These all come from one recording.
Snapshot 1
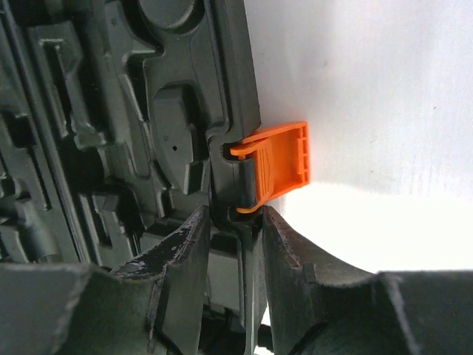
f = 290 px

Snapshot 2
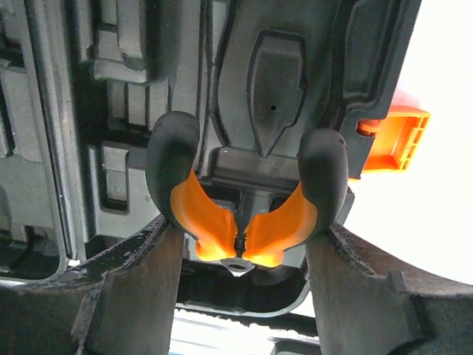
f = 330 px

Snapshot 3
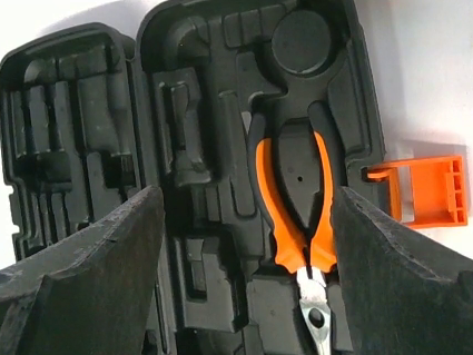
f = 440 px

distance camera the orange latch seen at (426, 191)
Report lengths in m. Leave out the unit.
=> 0.231
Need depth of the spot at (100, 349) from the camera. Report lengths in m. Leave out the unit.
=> 0.090
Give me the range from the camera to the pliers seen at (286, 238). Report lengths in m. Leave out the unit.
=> 0.249
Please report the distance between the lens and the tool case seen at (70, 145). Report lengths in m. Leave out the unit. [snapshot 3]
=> 0.329
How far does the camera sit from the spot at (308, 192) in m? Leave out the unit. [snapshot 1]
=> 0.172
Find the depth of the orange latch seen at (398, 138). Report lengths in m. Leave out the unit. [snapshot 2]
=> 0.188
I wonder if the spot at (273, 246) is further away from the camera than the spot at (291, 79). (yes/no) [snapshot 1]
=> No
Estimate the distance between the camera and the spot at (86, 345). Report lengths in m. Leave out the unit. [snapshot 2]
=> 0.060
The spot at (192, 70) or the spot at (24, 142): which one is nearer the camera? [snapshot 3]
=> spot at (192, 70)
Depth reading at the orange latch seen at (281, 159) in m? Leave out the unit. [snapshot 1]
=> 0.151
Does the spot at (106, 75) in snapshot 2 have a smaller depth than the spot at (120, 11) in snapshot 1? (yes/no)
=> No
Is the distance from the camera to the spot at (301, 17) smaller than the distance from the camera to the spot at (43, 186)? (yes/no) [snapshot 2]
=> Yes
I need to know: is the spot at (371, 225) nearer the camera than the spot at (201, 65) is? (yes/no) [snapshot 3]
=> Yes
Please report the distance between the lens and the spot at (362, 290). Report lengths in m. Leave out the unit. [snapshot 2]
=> 0.074
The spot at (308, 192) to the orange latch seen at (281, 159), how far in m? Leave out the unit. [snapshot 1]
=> 0.034
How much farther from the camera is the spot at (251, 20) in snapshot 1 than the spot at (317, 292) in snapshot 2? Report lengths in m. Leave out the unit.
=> 0.031
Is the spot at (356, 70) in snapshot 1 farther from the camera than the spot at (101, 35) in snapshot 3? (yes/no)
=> No
